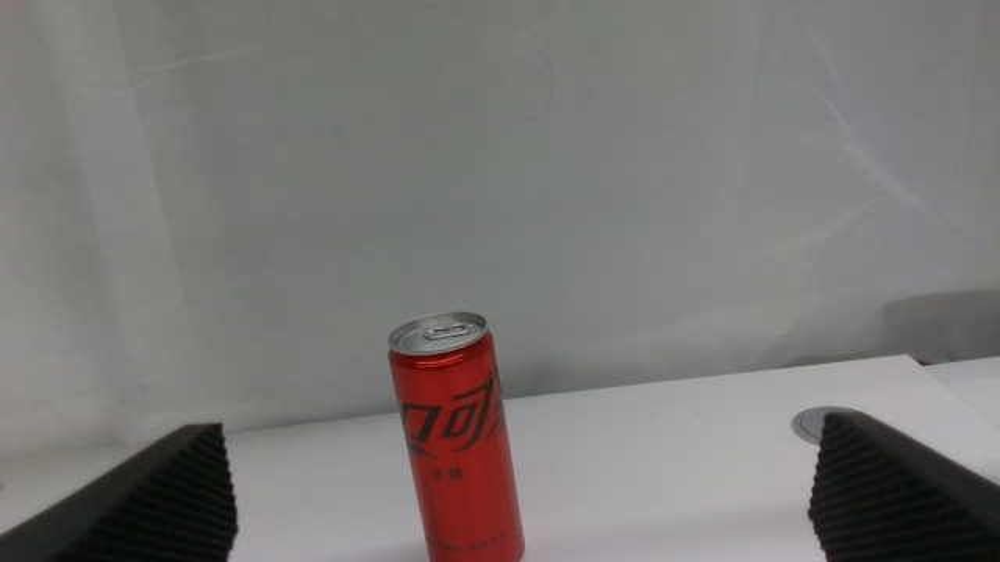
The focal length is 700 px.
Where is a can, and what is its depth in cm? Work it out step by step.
Position in the image: (457, 445)
Opposite edges: (408, 448), (507, 433)
Span in the image = √((507 - 408)² + (448 - 433)²) = 100 px
Actual span ≈ 5.3 cm
Distance = focal length · actual span / span in the image = 700 · 5.3 / 100 = 37.1 cm
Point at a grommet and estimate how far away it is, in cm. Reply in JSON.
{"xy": [810, 422], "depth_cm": 50.9}
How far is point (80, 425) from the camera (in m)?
0.626
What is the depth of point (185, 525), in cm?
10.4
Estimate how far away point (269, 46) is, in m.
0.535
